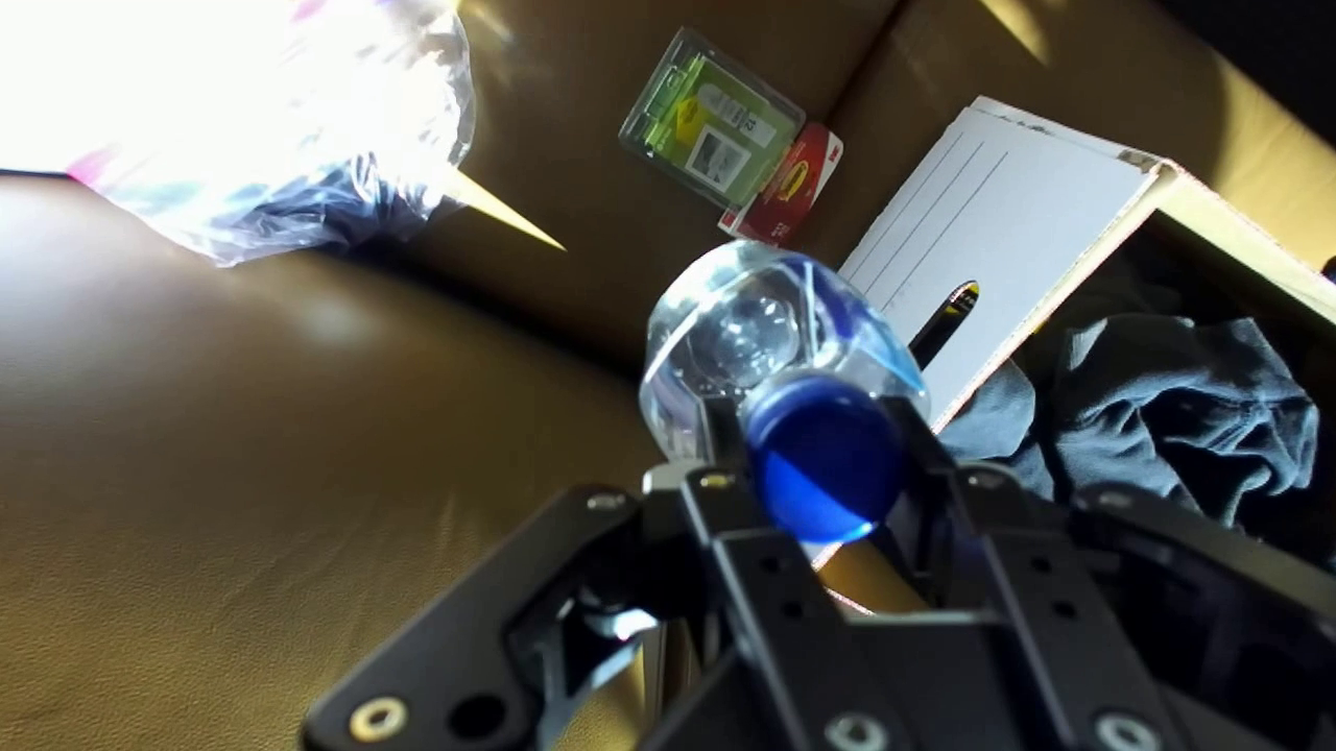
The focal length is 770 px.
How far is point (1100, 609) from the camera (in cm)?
9.0
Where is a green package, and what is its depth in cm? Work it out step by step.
Location: (712, 126)
Edge pixels: (651, 83), (778, 164)
Apparent size = sqrt((778 - 651)**2 + (164 - 83)**2) = 151 px
Actual size ~ 12.1 cm
Depth = focal length * actual size / apparent size = 770 * 12.1 / 151 = 61.7 cm
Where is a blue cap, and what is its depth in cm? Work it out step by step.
Location: (822, 436)
Edge pixels: (812, 375), (843, 541)
Apparent size = sqrt((843 - 812)**2 + (541 - 375)**2) = 169 px
Actual size ~ 3.4 cm
Depth = focal length * actual size / apparent size = 770 * 3.4 / 169 = 15.5 cm
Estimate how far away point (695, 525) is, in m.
0.12
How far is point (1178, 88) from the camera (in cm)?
66.0
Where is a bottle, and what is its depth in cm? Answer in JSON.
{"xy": [772, 340], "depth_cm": 19.2}
